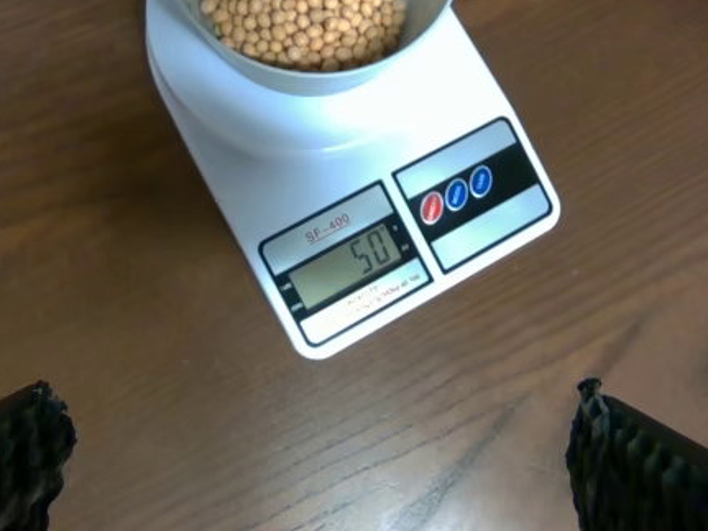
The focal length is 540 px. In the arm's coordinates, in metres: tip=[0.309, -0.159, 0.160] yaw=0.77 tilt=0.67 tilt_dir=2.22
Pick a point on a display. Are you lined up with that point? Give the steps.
Display: at (362, 258)
Where the gripper would land if lowered vertically: (291, 376)
Error right in the image: about 0.032 m
Error up in the image: about 0.056 m
Image right, in the arm's axes = (cos(yaw), sin(yaw)) = (cos(0.77), sin(0.77)) = (0.718, 0.696)
Image up, in the arm's axes = (-sin(yaw), cos(yaw)) = (-0.696, 0.718)
Move = error right * image right + error up * image up = 0.032 * (0.718, 0.696) + 0.056 * (-0.696, 0.718) = (-0.016, 0.062) m
Target = tip + move = (0.309, -0.159) + (-0.016, 0.062) = (0.293, -0.097) m
Distance to move = sqrt((-0.016)^2 + 0.062^2) = 0.064 m
Lined up (within 0.02 m)? 0.064 >= 0.02, so no
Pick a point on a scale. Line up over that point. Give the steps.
Scale: at (373, 217)
Where the gripper would land if lowered vertically: (291, 376)
Error right in the image: about 0.037 m
Error up in the image: about 0.076 m
Image right, in the arm's axes = (cos(yaw), sin(yaw)) = (cos(0.77), sin(0.77)) = (0.718, 0.696)
Image up, in the arm's axes = (-sin(yaw), cos(yaw)) = (-0.696, 0.718)
Move = error right * image right + error up * image up = 0.037 * (0.718, 0.696) + 0.076 * (-0.696, 0.718) = (-0.026, 0.080) m
Target = tip + move = (0.309, -0.159) + (-0.026, 0.080) = (0.283, -0.079) m
Distance to move = sqrt((-0.026)^2 + 0.080^2) = 0.084 m
Lined up already (within 0.02 m)? 0.084 >= 0.02, so no
